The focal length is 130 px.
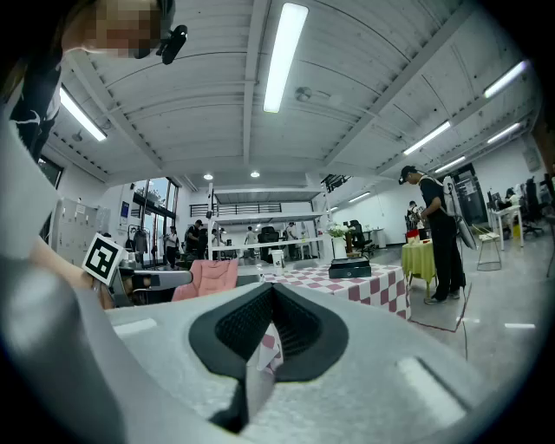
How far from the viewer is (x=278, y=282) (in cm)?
76.9

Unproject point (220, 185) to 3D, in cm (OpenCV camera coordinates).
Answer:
(-260.4, -163.1, 585.8)

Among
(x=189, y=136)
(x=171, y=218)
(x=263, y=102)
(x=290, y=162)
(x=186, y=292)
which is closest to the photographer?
(x=186, y=292)

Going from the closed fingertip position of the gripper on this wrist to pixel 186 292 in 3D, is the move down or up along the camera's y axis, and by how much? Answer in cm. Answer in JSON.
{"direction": "down", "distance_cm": 72.7}

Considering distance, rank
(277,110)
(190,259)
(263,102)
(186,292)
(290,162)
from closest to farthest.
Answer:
(186,292), (277,110), (263,102), (190,259), (290,162)

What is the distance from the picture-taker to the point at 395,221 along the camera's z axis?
3592mm

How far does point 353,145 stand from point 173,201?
823.6cm

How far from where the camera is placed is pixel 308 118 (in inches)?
70.78

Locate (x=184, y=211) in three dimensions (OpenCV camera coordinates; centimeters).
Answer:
(-515.3, -46.7, 653.3)

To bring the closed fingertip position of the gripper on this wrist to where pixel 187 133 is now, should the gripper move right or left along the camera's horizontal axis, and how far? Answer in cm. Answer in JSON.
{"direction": "left", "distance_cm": 146.9}

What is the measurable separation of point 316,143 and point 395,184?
135.30 inches

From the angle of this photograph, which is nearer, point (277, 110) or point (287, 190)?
point (277, 110)

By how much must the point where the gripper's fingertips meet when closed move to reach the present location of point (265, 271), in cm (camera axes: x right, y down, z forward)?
(-13.1, 69.2, 167.5)

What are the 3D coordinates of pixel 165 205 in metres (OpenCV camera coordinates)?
(-5.418, -0.705, 5.307)

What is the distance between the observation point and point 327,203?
221.4 cm

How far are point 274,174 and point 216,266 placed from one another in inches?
167.99

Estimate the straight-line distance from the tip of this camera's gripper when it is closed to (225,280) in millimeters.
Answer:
1627

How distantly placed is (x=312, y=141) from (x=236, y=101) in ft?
5.32

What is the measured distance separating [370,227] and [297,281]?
5.39 m

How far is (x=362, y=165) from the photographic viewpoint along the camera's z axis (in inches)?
127.52

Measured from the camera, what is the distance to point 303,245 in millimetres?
4949

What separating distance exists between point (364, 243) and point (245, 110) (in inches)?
166.17

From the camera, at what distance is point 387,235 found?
12.976 feet

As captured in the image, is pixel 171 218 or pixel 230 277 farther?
pixel 171 218

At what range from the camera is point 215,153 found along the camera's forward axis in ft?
7.78

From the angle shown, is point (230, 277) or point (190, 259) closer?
point (230, 277)

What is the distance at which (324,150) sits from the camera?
265.8 cm
